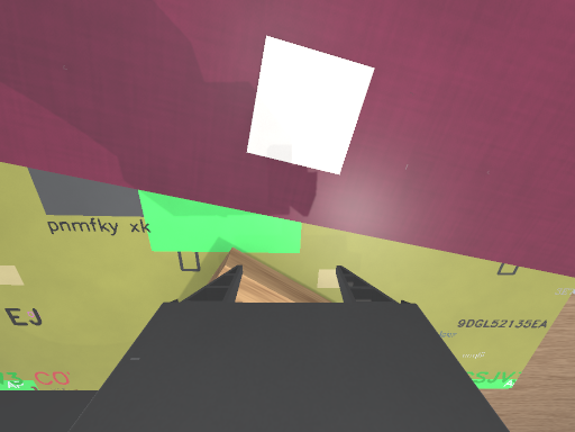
[request] what depth is the tile seen at column 307, row 106 at
[cm] Tell me briefly.
[reply] Estimated at 13.2 centimetres.
[request] How far away does the surface at column 81, row 379 sit from the point where this was shot? [cm] Answer in a sentence.
[reply] That's 22.3 centimetres.
[request] Work out how far the surface at column 235, row 176 is from the camera's viewpoint. [cm] Answer in a sentence.
[reply] I'd estimate 14.9 centimetres.
[request] Please compute the straight-line distance between the surface at column 519, row 209 and the tile seen at column 307, row 106. [cm] Answer in a sentence.
[reply] I'd say 16.8 centimetres.
[request] Which is the closer of the two, the surface at column 44, row 374 or the surface at column 519, row 209? Answer in a sentence.
[reply] The surface at column 519, row 209 is closer.
[request] How far is the surface at column 558, row 348 from where the picture was taken? [cm] Answer in a sentence.
[reply] The surface at column 558, row 348 sits about 124.3 centimetres away.
